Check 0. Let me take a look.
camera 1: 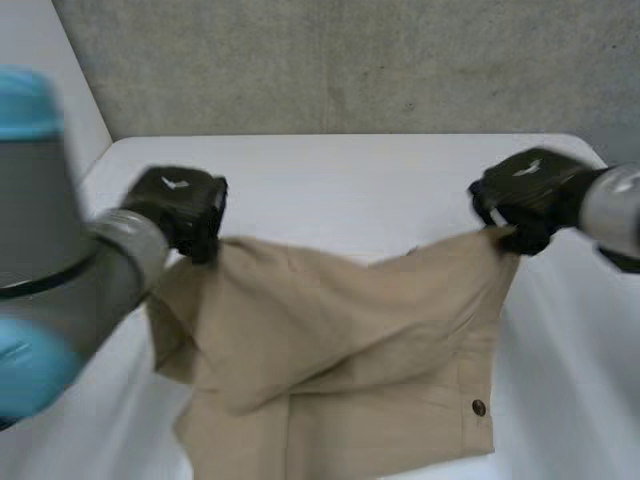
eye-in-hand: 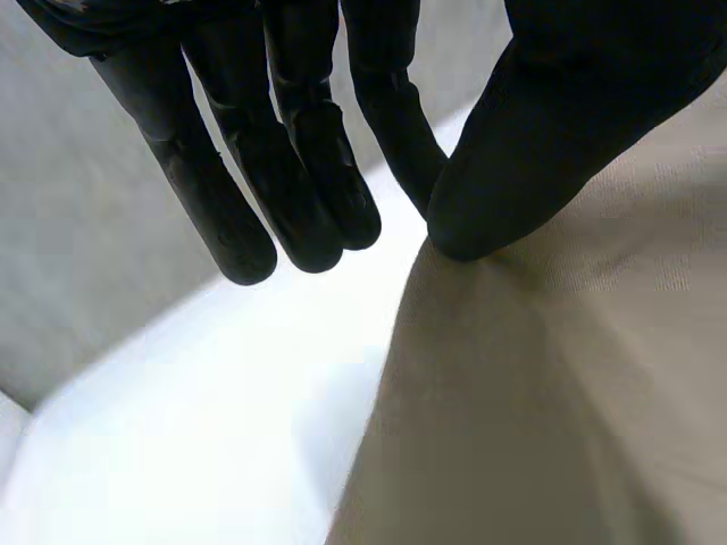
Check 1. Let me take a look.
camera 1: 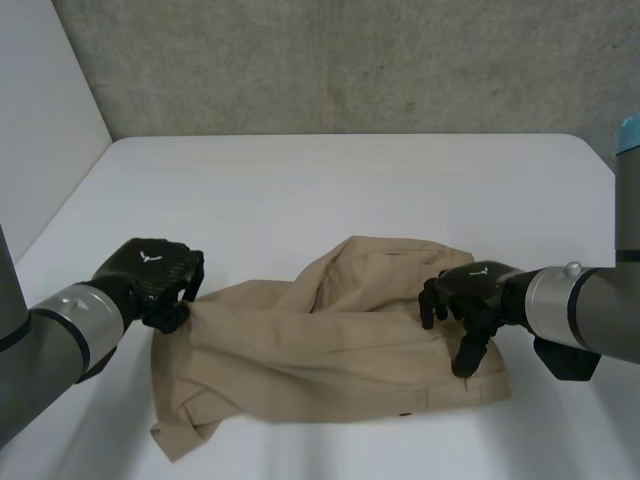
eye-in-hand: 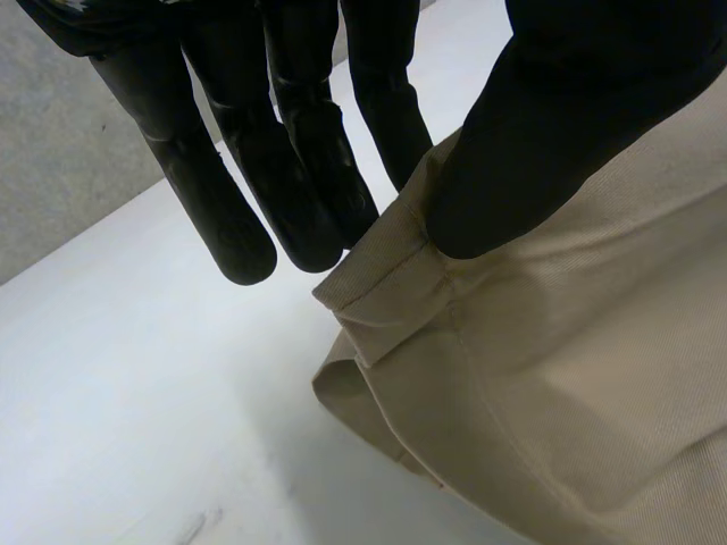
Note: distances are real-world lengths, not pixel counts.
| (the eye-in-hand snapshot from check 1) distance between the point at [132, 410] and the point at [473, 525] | 23.7 centimeters |
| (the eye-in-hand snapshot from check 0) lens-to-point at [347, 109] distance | 71.2 centimeters |
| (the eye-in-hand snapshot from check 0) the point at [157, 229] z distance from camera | 65.3 centimeters |
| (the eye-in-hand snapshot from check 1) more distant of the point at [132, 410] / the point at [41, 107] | the point at [41, 107] |
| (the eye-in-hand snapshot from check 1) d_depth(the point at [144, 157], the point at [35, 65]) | 10.3 centimeters |
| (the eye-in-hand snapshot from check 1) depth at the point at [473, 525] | 17.1 centimeters |
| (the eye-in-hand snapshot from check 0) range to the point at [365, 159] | 75.2 centimeters |
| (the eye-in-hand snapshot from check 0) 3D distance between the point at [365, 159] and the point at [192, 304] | 36.4 centimeters |
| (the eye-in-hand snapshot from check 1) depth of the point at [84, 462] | 28.2 centimeters |
